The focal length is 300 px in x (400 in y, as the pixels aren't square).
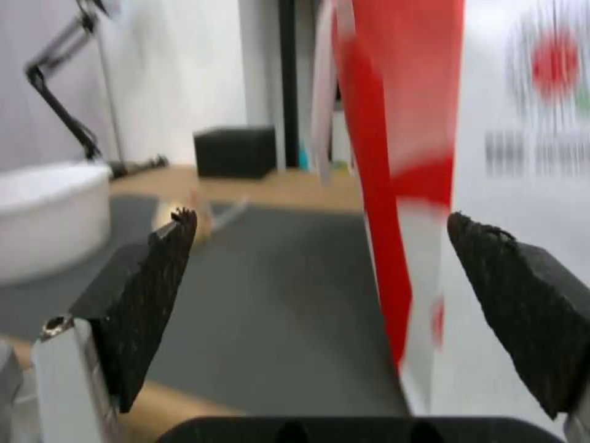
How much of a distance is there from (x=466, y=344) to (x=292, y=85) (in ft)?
2.832

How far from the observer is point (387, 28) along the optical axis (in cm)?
20.6

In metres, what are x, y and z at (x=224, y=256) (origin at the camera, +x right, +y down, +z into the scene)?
(-0.111, 0.042, 0.469)

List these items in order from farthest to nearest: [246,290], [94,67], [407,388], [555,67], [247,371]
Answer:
1. [94,67]
2. [246,290]
3. [247,371]
4. [407,388]
5. [555,67]

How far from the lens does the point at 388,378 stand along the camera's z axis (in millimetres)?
266

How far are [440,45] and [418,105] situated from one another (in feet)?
0.095

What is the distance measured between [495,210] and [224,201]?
571mm

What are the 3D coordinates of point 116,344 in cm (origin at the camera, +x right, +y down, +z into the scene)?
(-4.4, 2.3, 7.3)

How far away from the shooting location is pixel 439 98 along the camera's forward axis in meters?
0.186

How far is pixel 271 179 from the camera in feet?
2.646

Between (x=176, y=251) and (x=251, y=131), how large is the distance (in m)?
0.744

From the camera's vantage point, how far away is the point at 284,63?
0.949m

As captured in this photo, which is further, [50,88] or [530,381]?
[50,88]

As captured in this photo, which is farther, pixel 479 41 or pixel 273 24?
pixel 273 24

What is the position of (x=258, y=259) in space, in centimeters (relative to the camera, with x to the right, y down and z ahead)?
(-5.6, 4.4, 45.1)

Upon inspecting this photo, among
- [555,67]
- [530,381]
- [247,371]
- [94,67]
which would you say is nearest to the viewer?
[530,381]

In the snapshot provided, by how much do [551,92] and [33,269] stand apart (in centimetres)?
59.4

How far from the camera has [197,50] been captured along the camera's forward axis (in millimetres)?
905

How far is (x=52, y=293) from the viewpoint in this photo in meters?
0.413

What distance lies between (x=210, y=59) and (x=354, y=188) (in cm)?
53.9

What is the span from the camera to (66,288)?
1.378ft

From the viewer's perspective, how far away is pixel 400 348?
0.800ft

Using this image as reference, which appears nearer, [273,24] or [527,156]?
[527,156]
